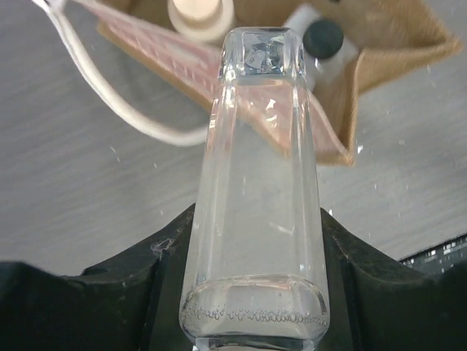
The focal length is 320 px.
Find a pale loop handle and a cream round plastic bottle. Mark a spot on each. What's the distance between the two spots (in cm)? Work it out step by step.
Pale loop handle: pixel (51, 2), depth ≈ 26.1 cm
Cream round plastic bottle: pixel (201, 14), depth ≈ 30.2 cm
Gap across the image ≈ 11.7 cm
Depth gap = 30.2 − 26.1 = 4.1 cm
Distance = √(gap across the image² + depth gap²) = √(11.7² + 4.1²) = 12.4 cm
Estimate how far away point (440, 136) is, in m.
0.479
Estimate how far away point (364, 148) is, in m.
0.481
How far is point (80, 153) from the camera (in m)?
0.474
